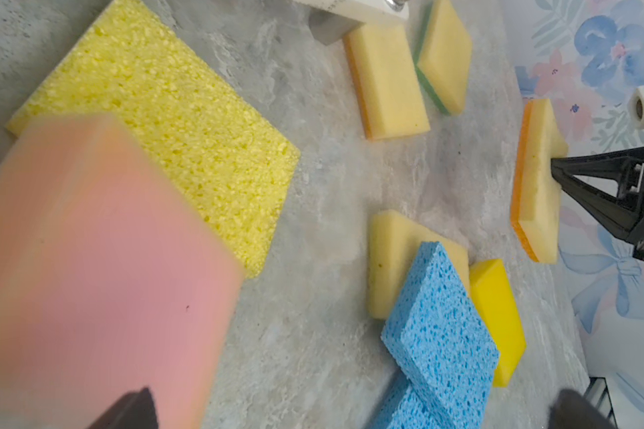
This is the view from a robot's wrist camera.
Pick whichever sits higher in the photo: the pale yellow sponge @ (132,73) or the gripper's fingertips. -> the pale yellow sponge @ (132,73)
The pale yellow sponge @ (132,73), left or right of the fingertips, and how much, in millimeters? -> left: 94 mm
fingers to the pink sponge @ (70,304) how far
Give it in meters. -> 0.079 m
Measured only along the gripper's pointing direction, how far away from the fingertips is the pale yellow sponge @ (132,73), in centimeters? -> 13.3 cm
